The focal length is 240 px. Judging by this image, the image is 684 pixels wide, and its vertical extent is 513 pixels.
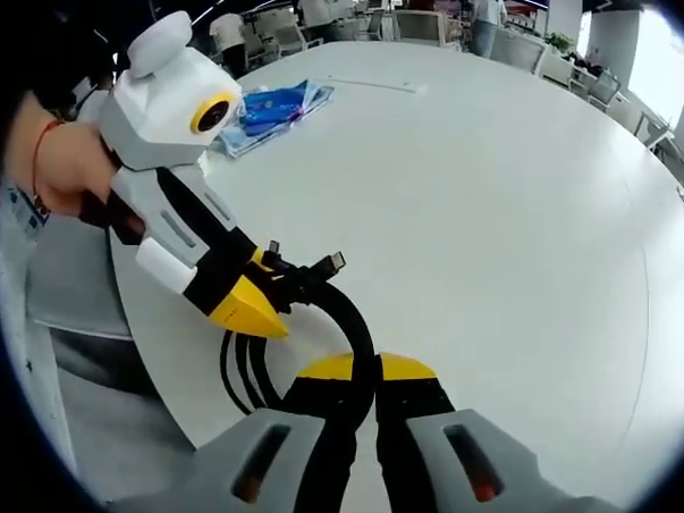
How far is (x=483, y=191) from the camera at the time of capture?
20.5 centimetres

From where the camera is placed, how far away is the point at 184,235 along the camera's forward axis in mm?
103

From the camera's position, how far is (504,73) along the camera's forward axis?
1.410 feet

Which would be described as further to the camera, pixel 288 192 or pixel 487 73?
pixel 487 73

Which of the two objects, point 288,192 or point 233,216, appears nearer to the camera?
point 233,216

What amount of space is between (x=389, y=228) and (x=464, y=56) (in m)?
0.848

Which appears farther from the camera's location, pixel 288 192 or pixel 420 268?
pixel 288 192

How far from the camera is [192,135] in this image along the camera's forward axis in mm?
102

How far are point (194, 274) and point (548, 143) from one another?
1.483 ft

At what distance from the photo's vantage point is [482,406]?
0.115 metres

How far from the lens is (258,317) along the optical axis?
0.385 feet

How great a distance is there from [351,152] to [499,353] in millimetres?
255

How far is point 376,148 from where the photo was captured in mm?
263

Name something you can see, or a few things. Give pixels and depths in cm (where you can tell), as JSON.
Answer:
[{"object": "cables", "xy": [346, 311]}, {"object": "table", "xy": [496, 175], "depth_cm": 21.4}]

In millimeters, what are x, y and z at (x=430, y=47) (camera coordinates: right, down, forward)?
(331, -829, 625)

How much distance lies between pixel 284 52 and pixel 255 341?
361.7 centimetres

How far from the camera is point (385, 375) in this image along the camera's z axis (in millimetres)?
84

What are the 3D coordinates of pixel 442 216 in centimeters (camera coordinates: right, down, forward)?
(8.9, -3.6, 19.7)
